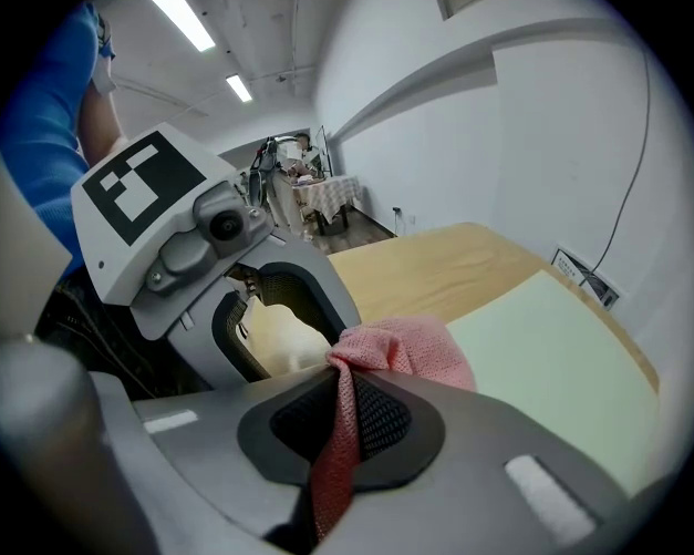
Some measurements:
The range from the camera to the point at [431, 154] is 91.6 cm.
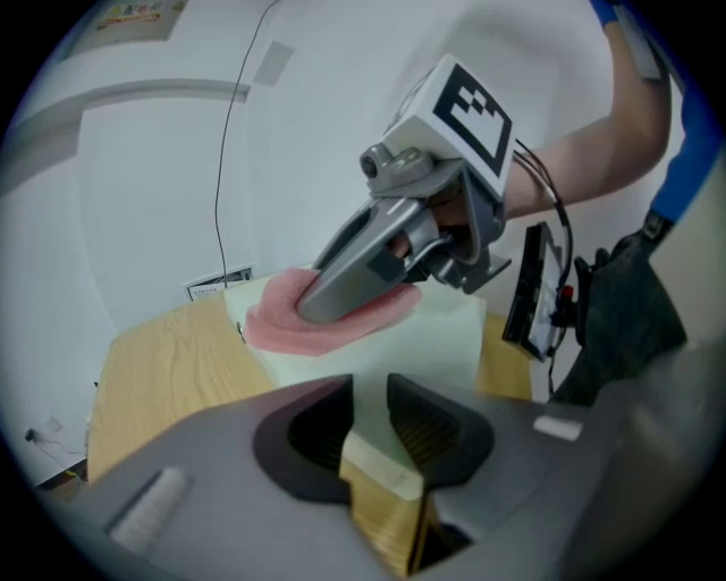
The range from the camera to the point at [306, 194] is 49.5 cm.
